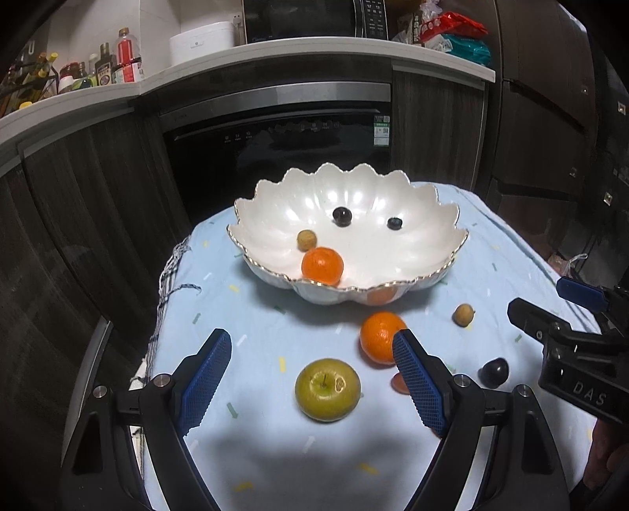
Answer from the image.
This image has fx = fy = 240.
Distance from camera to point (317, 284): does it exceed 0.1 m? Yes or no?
Yes
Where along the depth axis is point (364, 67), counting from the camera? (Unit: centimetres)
Somewhere near 40.7 cm.
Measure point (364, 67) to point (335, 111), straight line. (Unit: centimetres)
Roughly 13.8 cm in a straight line.
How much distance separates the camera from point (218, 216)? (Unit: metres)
Roughly 0.409 m.
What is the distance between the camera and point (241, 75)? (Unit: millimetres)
397 mm, roughly.
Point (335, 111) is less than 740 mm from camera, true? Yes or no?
Yes
